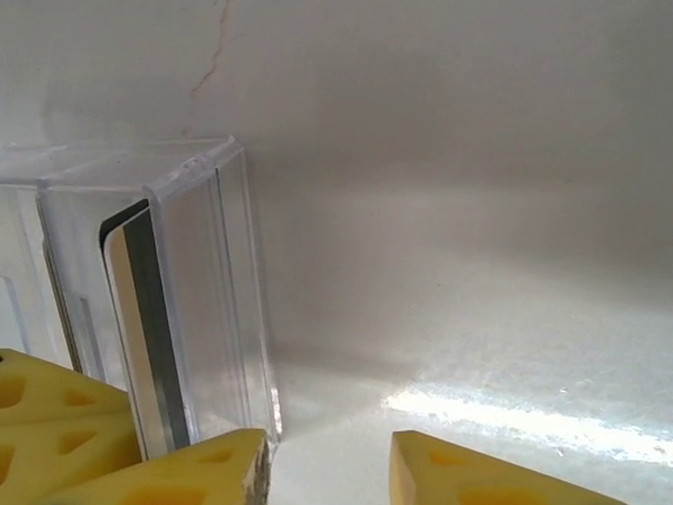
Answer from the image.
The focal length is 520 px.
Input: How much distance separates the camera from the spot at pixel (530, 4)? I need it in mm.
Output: 100 millimeters
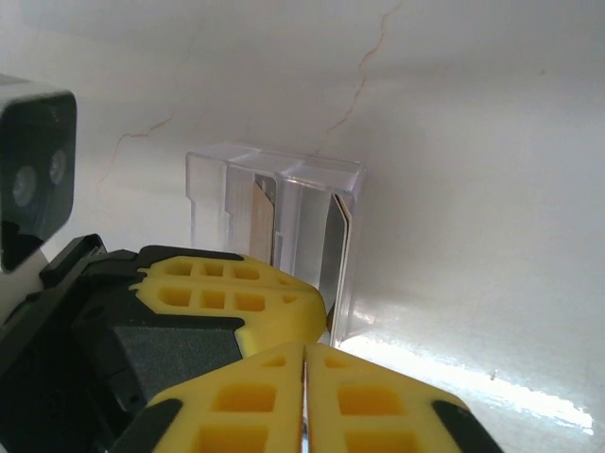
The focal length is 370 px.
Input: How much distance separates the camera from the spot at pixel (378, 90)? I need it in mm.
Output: 175 millimeters
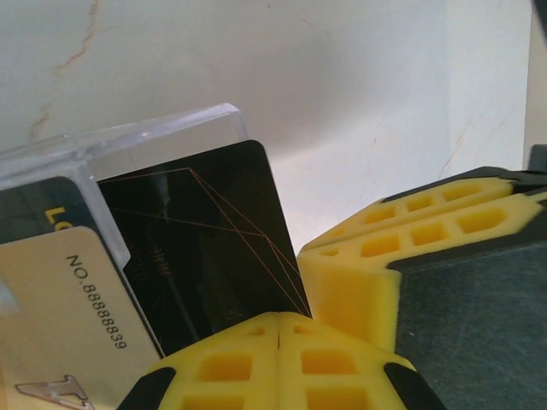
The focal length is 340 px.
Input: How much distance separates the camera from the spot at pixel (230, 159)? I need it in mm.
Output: 75 millimeters
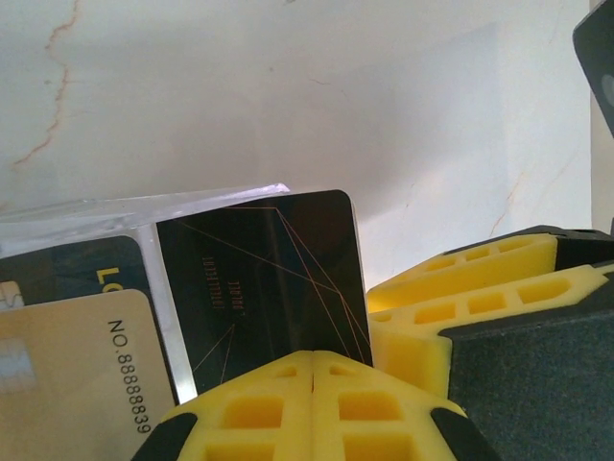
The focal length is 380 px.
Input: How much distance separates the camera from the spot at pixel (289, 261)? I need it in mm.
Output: 87 millimeters
